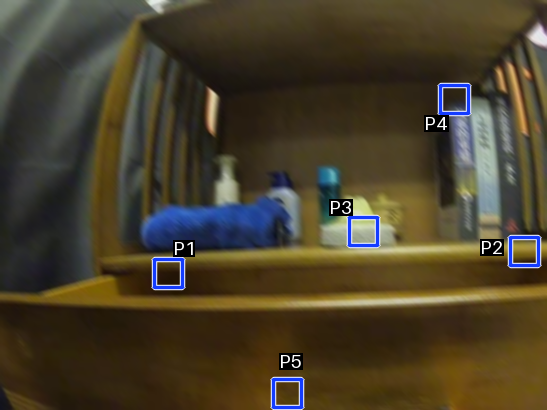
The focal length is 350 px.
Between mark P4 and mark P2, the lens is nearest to mark P2.
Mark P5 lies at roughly 12.9 centimetres from the camera.
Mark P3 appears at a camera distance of 34.6 centimetres.
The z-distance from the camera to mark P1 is 41.5 centimetres.
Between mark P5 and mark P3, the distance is 24.2 centimetres.
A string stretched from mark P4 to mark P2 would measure 54.0 centimetres.
